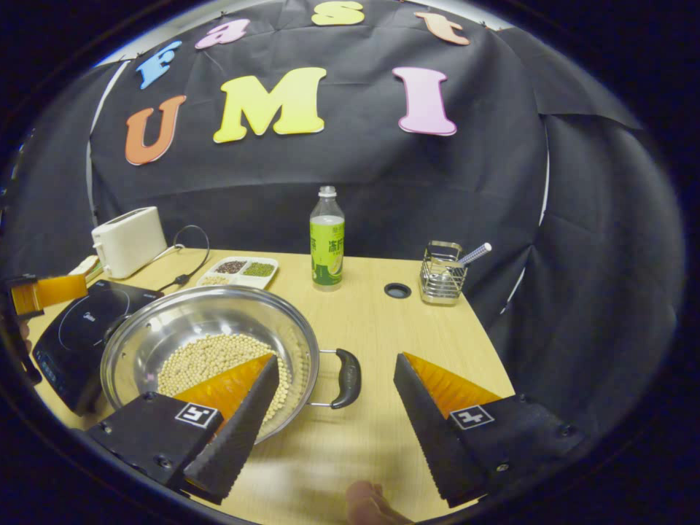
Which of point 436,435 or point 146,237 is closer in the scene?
point 436,435

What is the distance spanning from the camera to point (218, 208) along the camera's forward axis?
65.8 cm

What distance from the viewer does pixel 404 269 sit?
56.1cm

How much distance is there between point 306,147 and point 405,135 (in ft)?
0.94

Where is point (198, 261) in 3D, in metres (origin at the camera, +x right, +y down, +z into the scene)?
(-0.402, -0.006, 0.533)

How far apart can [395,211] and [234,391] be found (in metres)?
0.67

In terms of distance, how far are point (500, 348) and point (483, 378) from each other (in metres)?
0.76

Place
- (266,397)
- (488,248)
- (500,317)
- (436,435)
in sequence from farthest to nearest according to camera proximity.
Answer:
(500,317) > (488,248) > (266,397) > (436,435)

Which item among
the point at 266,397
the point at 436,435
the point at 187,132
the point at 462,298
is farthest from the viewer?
the point at 187,132

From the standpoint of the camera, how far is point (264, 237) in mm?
710

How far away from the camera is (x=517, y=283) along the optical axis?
77.8 cm

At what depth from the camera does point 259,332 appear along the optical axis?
299mm

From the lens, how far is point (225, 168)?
60.1 centimetres

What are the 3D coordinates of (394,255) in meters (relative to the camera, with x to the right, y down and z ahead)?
(0.143, -0.025, 0.747)

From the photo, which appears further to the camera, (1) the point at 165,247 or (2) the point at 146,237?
(1) the point at 165,247

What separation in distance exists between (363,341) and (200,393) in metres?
0.28

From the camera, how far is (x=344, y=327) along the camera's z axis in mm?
361

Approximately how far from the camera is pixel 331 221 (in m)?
0.40

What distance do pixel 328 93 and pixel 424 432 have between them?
0.78m

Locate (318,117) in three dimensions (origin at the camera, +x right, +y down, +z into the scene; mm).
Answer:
(-83, -470, 547)

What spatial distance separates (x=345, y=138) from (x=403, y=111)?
7.85 inches

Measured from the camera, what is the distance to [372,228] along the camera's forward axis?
0.70 m

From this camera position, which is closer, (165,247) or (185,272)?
(185,272)
